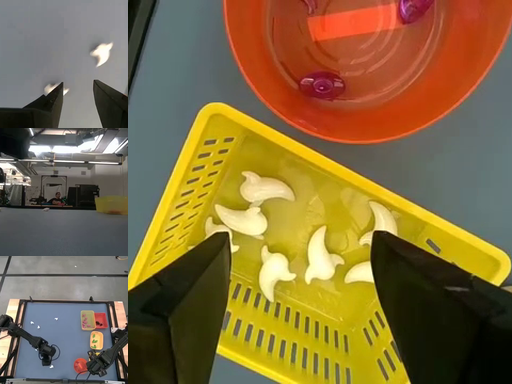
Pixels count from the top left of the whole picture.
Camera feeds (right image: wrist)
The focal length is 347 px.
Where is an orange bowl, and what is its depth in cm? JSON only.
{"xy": [368, 64], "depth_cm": 18.5}
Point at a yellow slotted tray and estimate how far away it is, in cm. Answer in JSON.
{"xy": [252, 331], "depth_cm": 19.6}
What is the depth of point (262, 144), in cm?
19.9
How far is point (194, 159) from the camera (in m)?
0.154
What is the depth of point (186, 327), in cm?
6.3
